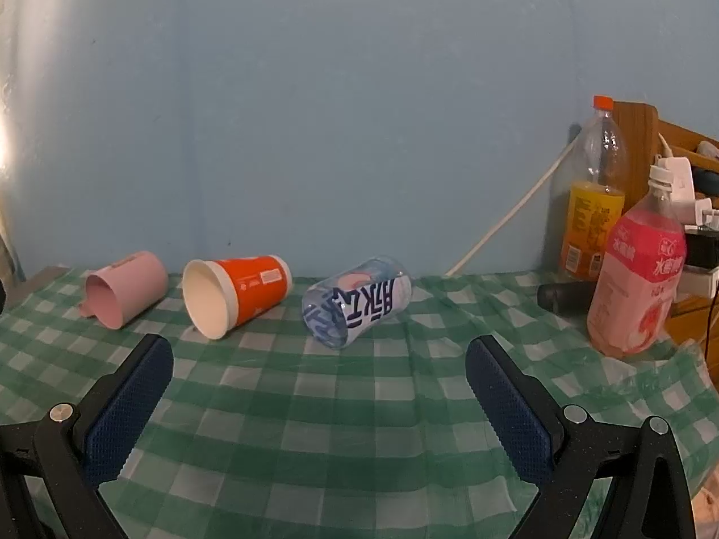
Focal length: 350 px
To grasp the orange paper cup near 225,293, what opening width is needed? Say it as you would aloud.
Seven centimetres.
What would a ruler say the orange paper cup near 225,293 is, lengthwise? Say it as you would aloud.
Twelve centimetres.
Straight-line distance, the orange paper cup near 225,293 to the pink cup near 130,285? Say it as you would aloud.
Fourteen centimetres.
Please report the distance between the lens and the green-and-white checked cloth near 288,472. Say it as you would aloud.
Twenty-one centimetres.
